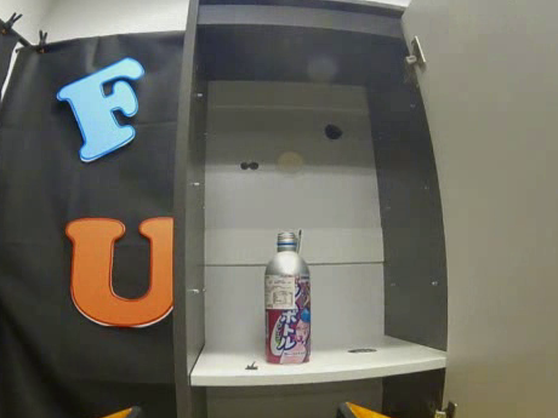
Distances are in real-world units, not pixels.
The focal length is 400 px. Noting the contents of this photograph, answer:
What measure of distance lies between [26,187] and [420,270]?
923 millimetres

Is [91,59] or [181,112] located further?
[91,59]

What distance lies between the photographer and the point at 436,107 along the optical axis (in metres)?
0.506

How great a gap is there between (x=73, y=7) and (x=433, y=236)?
1.875m

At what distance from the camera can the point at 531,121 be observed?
318mm

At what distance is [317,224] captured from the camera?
0.720m

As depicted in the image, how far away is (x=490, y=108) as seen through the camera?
38.3 cm

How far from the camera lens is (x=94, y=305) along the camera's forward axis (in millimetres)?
789

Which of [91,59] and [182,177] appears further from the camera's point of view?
[91,59]

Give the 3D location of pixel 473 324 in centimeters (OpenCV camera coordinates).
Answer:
(23.8, 15.2, 40.8)

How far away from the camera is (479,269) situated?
0.410m

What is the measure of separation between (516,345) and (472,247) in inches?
5.85

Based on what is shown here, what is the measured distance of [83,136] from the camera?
3.043 feet

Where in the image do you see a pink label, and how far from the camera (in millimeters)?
(286, 298), 474 millimeters

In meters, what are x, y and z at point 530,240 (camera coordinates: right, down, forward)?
(0.249, 0.029, 0.324)

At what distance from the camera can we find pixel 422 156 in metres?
0.562

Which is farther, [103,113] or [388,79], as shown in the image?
[103,113]

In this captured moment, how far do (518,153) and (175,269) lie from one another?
1.306 ft
